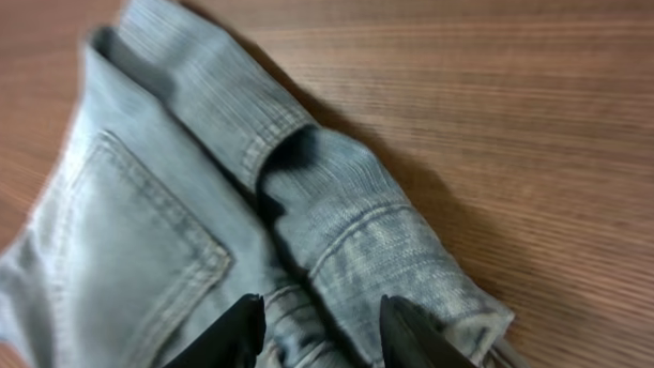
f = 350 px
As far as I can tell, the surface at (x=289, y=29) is 180 mm from the camera.
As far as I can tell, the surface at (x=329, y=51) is 169 mm from the camera.
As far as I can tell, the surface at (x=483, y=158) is 135 mm from the camera.
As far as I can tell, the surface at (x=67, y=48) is 282 mm from the camera.
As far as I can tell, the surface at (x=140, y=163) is 201 mm from the camera.
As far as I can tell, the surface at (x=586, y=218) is 119 mm from the camera.
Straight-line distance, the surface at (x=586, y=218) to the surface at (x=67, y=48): 366 mm.
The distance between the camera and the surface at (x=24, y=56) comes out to 318 mm.
